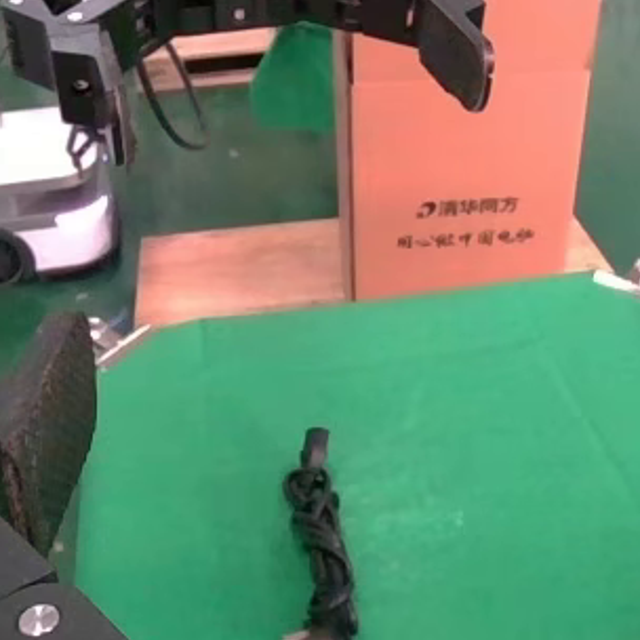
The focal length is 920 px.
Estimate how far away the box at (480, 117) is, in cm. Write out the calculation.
Real span ≈ 39.6 cm
Edges: (337, 122), (583, 115)
Apparent span = √((583 - 337)² + (122 - 115)²) = 246 px
Depth = focal length × real span / apparent span = 920 × 39.6 / 246 = 148.1 cm
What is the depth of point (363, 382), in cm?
87.0
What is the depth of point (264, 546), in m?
0.710
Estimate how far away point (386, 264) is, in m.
1.615
